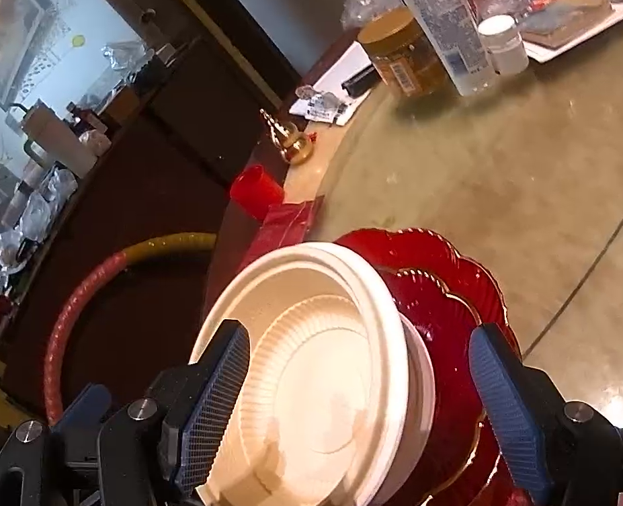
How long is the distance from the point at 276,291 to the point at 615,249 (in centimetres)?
22.0

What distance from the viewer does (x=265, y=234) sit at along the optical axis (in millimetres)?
446

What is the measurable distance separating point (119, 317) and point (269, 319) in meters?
0.896

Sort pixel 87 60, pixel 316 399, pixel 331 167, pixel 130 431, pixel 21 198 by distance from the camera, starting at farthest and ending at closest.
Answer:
pixel 87 60 → pixel 21 198 → pixel 331 167 → pixel 316 399 → pixel 130 431

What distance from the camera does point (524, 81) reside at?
1.159 feet

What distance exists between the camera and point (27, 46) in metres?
0.954

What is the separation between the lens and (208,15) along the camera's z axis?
142.8 centimetres

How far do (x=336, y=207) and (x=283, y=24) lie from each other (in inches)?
63.88

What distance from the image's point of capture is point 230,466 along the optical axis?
0.200 metres

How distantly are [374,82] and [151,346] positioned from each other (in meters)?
0.873

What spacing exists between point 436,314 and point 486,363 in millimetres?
122

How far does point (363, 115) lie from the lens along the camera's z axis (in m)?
0.486

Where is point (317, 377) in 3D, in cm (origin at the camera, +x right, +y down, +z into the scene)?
(0.2, 6.6, 21.3)

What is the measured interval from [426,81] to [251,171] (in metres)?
0.234

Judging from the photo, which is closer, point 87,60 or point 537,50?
point 537,50

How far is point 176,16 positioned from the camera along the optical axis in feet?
4.167

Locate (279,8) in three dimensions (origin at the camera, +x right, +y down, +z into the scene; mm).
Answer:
(-170, -1084, 1623)

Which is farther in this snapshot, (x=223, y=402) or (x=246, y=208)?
(x=246, y=208)

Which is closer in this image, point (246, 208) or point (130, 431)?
point (130, 431)

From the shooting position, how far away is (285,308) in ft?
0.753

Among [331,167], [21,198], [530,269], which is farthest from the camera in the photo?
[21,198]

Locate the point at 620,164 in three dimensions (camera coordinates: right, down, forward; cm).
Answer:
(23.2, -6.5, 24.5)

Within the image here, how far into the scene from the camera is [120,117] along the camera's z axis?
43.52 inches
